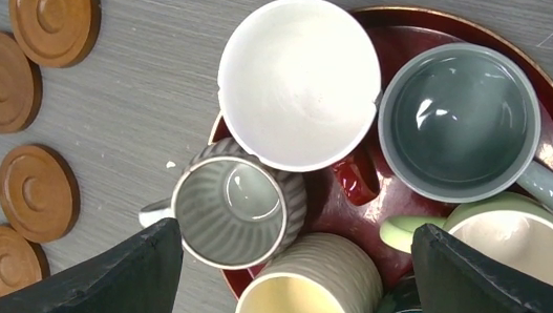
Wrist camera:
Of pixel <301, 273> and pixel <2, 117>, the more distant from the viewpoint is pixel <2, 117>.
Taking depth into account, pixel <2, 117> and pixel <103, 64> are 14.8 cm apart.
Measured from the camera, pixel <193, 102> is 42.6 cm away.
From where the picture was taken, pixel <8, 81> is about 50.6 cm away.
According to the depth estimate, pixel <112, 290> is 9.6 cm from the camera.
